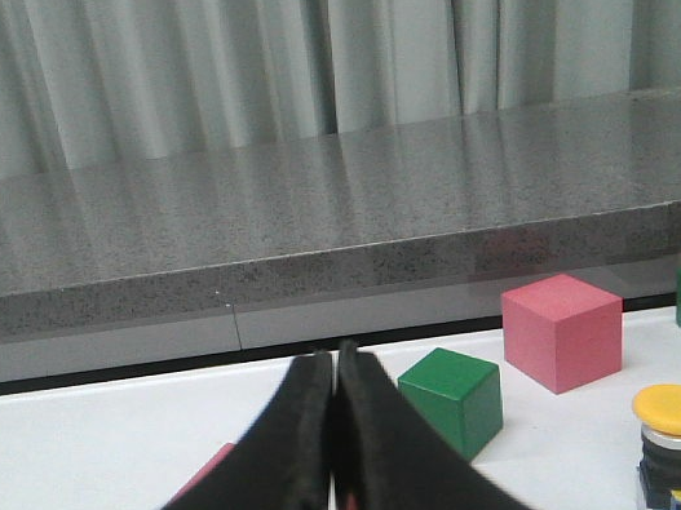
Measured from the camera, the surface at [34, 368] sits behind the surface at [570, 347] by 0.119 m.
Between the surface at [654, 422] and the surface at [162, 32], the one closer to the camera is the surface at [654, 422].
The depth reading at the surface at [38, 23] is 1.057 m.
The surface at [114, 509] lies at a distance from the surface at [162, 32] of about 0.902 m.
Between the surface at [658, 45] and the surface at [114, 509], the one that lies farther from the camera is the surface at [658, 45].
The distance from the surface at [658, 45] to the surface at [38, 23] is 1.088 m.
